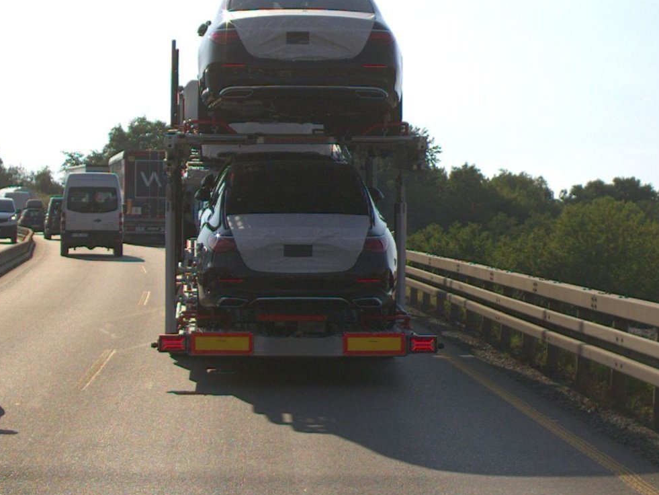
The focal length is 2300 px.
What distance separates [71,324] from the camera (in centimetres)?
3123

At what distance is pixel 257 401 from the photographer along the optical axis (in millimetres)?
19447

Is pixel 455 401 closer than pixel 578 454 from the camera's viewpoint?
No

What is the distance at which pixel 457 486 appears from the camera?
13.3 meters

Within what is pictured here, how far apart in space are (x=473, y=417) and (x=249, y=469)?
13.8 ft

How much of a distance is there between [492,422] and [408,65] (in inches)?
157

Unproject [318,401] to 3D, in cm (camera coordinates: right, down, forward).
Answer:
(-9, 127, 1927)

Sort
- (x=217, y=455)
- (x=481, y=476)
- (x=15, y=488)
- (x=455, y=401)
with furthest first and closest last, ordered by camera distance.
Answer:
1. (x=455, y=401)
2. (x=217, y=455)
3. (x=481, y=476)
4. (x=15, y=488)

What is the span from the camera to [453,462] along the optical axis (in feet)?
48.1

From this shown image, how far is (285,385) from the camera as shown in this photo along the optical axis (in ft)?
68.8

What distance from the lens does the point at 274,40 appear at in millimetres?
20213

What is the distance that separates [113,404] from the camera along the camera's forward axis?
739 inches

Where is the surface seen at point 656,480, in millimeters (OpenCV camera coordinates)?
(1949, 1377, 13730)

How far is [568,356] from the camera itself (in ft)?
76.6

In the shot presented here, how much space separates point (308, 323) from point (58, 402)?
385 centimetres

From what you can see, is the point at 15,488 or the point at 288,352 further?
the point at 288,352

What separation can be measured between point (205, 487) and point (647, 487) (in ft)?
8.41

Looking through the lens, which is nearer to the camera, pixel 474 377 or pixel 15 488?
pixel 15 488

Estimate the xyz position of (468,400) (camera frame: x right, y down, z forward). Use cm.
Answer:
(122, 132, 2009)

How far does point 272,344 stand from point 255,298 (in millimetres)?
433

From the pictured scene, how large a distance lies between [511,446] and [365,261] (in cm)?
486

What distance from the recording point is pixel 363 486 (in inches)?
526

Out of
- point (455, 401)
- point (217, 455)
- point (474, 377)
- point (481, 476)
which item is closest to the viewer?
point (481, 476)
